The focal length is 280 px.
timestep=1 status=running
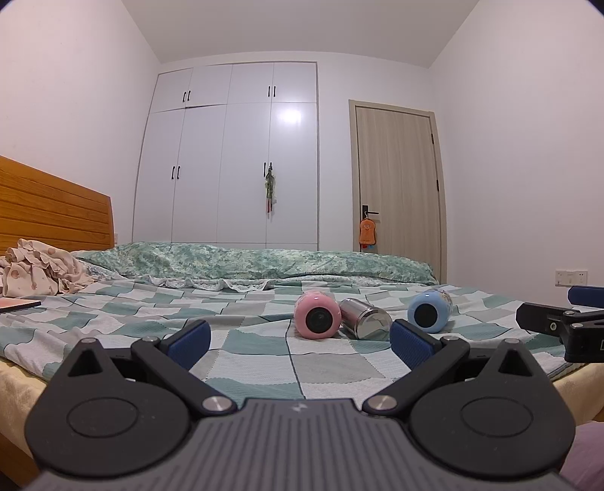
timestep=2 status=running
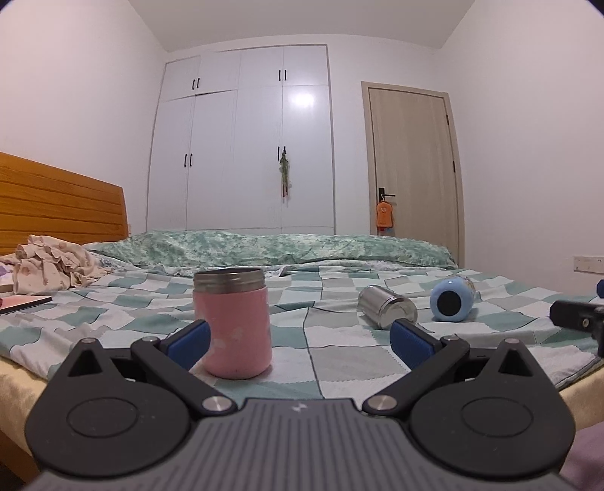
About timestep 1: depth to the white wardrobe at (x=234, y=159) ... 240 cm
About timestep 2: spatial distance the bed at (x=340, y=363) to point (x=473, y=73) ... 274 cm
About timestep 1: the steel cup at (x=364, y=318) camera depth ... 44 cm
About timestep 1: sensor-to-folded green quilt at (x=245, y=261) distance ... 126 cm
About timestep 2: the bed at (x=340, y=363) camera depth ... 31 cm
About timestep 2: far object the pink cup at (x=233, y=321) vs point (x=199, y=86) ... Point (x=199, y=86)
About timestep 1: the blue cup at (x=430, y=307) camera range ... 48 cm
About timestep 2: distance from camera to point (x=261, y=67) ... 233 cm
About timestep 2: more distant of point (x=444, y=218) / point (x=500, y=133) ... Point (x=444, y=218)
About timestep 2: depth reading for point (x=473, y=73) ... 181 cm
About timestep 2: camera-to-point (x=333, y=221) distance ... 235 cm
